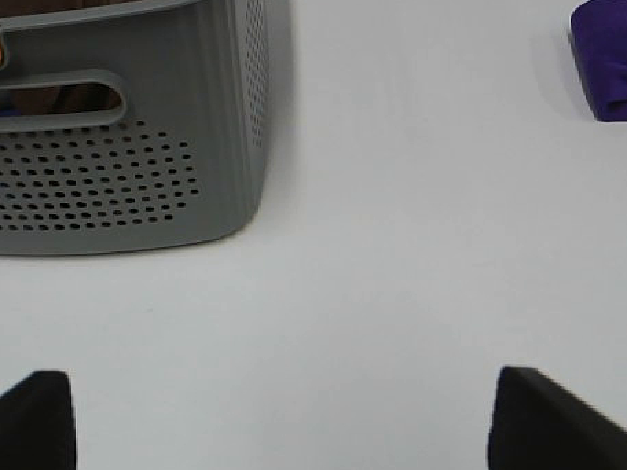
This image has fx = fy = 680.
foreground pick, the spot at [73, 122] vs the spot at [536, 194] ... spot at [73, 122]
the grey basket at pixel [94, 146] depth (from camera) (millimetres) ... 387
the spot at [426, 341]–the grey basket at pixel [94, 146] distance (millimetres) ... 230
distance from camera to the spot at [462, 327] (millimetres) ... 425
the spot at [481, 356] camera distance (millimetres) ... 411
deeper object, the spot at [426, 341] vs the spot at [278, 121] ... spot at [278, 121]
